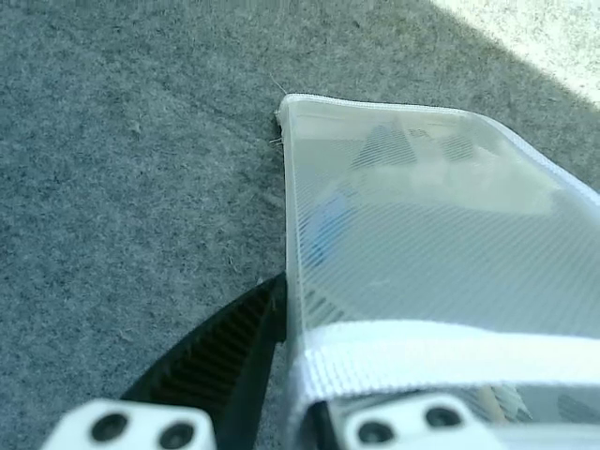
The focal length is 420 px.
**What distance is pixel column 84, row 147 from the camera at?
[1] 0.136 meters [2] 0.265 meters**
2

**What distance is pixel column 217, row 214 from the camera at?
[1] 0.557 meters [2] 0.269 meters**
2

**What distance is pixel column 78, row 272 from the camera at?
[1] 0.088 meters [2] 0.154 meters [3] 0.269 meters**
3

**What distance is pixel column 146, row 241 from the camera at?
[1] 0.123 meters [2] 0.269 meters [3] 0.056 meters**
2

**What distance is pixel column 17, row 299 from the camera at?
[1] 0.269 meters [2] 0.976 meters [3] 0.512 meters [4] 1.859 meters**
1

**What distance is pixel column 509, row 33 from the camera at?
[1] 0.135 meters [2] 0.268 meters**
2

